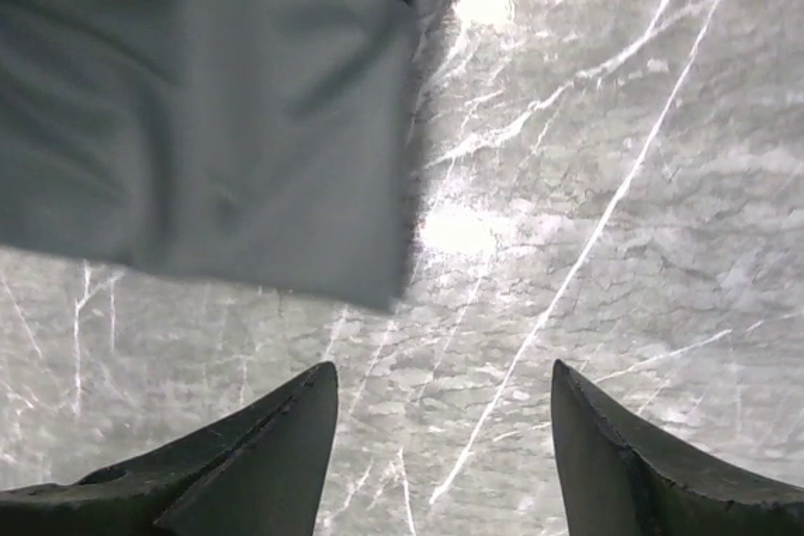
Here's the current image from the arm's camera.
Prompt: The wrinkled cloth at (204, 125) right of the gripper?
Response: No

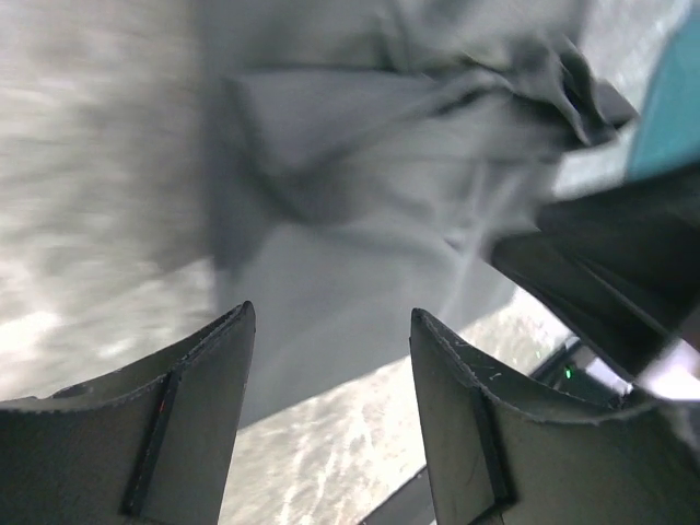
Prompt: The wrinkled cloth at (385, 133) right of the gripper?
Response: Yes

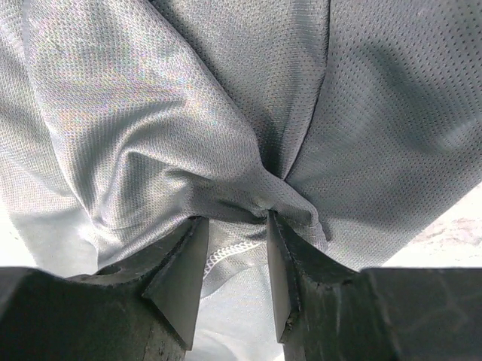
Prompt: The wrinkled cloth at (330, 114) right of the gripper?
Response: Yes

